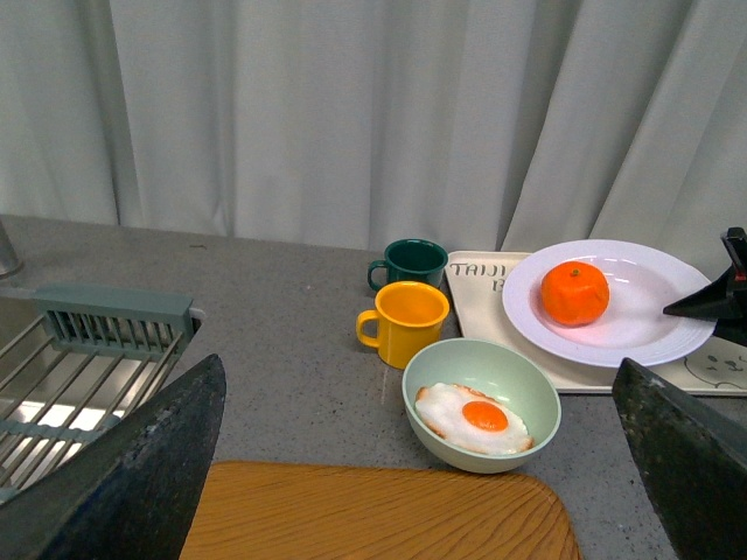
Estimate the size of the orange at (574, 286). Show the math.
Real size ≈ 7.5 cm
Edges: (574, 261), (574, 326)
Size in the image = 326 - 261 = 65 px
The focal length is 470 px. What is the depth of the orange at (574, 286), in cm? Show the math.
Depth = focal length * real size / size in the image = 470 * 7.5 / 65 = 54.2 cm
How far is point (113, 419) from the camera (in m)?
0.431
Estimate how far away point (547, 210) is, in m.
0.633
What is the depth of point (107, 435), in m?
0.072
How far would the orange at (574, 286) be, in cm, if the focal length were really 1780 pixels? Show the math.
Depth = focal length * real size / size in the image = 1780 * 7.5 / 65 = 205.4 cm
